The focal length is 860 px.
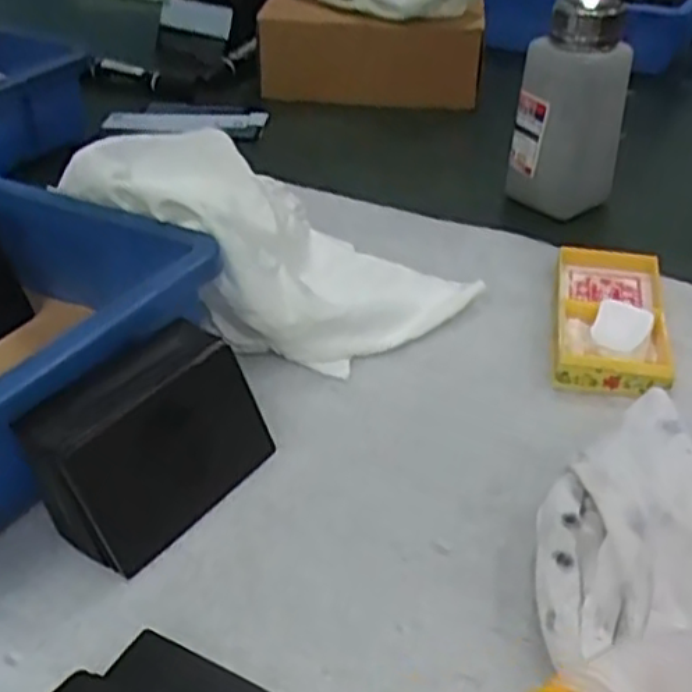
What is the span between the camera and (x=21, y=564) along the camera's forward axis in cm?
31.7

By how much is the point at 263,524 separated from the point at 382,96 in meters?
0.428

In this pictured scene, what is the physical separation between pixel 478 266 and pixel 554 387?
11.1cm

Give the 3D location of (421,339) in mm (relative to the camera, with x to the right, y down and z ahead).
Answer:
(38, -3, 428)

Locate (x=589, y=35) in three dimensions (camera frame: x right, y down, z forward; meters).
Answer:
(0.137, -0.174, 0.478)

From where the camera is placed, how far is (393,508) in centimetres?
33.5

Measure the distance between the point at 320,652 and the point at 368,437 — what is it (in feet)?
0.337

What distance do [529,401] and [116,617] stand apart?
0.653ft

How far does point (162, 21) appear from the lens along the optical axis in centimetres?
77.8

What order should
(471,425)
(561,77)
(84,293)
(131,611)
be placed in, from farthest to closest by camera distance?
1. (561,77)
2. (84,293)
3. (471,425)
4. (131,611)

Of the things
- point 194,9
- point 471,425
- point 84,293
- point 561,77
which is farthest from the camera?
point 194,9

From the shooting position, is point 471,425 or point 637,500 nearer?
point 637,500

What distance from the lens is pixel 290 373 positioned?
0.407m

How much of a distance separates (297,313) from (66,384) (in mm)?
115

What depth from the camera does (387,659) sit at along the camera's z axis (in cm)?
28.5

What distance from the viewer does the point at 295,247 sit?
1.424 feet

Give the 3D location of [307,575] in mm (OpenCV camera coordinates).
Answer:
(-14, 84, 313)

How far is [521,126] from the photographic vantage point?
0.525 metres

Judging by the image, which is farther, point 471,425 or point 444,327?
point 444,327

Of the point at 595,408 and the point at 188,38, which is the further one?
the point at 188,38

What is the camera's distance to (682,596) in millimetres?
292

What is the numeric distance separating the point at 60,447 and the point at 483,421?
175 mm

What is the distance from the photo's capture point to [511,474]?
0.349 metres
